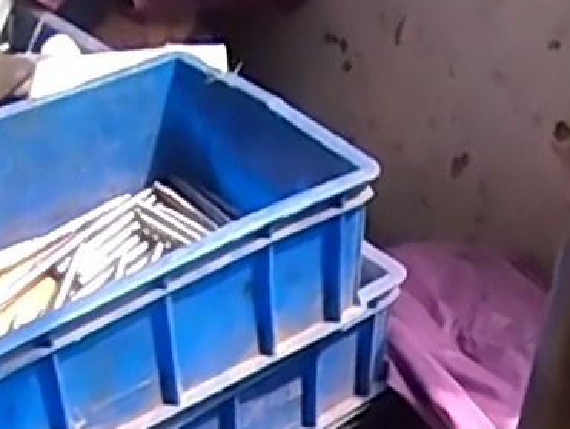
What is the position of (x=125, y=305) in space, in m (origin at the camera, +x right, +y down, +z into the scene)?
(-0.109, 0.062, 0.674)

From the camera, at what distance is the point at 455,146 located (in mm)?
1224

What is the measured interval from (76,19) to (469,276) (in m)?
0.505

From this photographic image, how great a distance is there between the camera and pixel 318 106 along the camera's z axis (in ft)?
4.547

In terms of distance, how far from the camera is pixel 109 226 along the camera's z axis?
91.8cm

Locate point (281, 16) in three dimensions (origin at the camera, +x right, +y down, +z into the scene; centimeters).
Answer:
(-0.6, -26.6, 139.2)

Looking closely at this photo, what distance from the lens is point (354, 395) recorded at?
945 millimetres

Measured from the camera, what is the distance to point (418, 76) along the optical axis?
1246 millimetres

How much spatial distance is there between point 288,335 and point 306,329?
1.9cm

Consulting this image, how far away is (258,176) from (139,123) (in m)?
0.137

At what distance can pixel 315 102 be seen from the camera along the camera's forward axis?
140.4cm

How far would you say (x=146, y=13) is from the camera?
3.793 feet

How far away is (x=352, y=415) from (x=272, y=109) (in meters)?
0.298

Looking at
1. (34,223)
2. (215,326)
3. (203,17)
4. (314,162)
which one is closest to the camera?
(215,326)

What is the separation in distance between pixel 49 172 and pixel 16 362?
0.321 m

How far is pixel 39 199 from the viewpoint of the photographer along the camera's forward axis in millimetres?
920

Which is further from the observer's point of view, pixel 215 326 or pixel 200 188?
pixel 200 188

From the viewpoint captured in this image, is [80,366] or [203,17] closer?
[80,366]

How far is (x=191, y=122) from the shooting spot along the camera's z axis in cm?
94.5

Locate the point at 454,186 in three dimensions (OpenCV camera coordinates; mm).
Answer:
(203, -32, 1242)

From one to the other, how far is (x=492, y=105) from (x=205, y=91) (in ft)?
1.303

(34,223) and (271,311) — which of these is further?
(34,223)

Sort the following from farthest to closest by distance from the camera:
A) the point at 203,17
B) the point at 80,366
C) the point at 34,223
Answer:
1. the point at 203,17
2. the point at 34,223
3. the point at 80,366
